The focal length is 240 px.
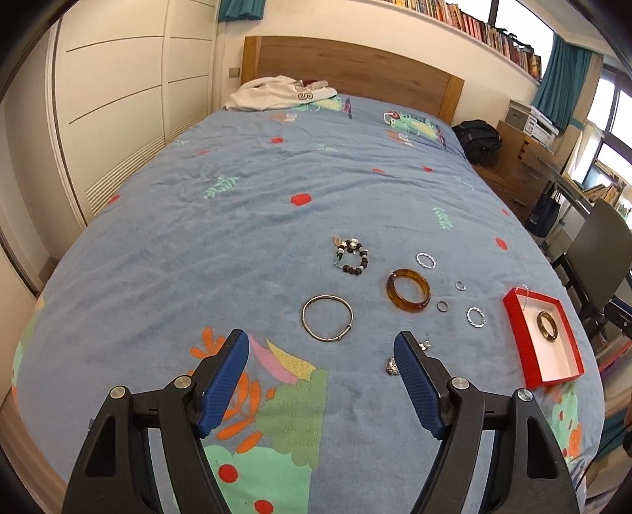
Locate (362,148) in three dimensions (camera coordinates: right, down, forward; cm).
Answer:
(14.7, -43.7, 78.9)

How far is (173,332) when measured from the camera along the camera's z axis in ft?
0.879

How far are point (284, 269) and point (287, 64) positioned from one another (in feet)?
5.380

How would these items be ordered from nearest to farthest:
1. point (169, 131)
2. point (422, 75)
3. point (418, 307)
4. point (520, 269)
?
point (418, 307) → point (520, 269) → point (169, 131) → point (422, 75)

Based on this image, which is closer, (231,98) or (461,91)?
(231,98)

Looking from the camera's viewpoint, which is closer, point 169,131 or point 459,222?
point 459,222

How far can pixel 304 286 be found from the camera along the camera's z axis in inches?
13.61

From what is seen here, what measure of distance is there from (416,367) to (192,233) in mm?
409

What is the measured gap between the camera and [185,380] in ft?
0.231

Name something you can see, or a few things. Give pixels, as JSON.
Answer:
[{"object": "thin silver bangle", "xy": [327, 318]}, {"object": "beaded bracelet", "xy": [353, 257]}, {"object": "thick amber bangle", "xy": [409, 290]}]

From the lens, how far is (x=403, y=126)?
1.110 m

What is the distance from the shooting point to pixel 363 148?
78.6 cm

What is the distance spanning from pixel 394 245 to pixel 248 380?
0.335 metres

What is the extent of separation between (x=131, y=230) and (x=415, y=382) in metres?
0.516

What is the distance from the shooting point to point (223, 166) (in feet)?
1.833

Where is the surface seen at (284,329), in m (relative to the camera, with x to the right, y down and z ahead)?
(-0.047, 0.076, 0.298)

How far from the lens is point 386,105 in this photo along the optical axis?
1179mm

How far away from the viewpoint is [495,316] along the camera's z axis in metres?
0.353
